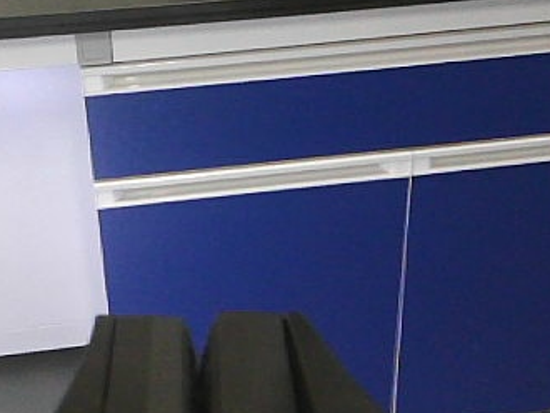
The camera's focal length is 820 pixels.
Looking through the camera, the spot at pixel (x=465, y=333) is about 1.264 meters away.
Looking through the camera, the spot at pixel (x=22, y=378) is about 1.448 meters away.
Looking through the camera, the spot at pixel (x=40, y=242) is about 1.351 meters away.
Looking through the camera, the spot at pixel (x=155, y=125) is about 0.989 meters away.
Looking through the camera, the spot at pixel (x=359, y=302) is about 1.189 meters away.
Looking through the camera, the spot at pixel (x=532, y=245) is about 1.213 meters away.
